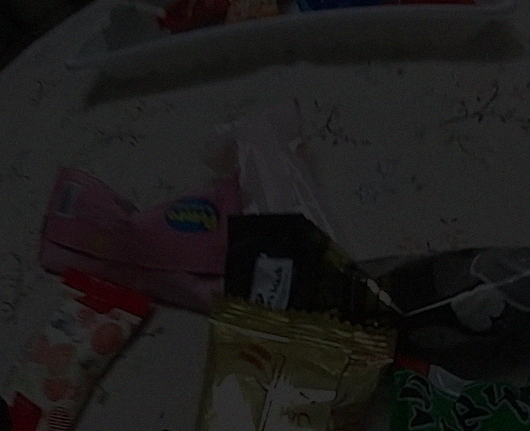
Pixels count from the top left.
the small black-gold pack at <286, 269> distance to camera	127 mm
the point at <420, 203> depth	171 mm
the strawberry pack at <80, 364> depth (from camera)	150 mm
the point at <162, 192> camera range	212 mm
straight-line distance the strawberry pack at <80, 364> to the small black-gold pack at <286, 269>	80 mm
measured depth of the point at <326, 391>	106 mm
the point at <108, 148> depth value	251 mm
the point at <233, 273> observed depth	133 mm
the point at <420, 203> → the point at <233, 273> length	78 mm
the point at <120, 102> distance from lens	284 mm
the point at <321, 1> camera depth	271 mm
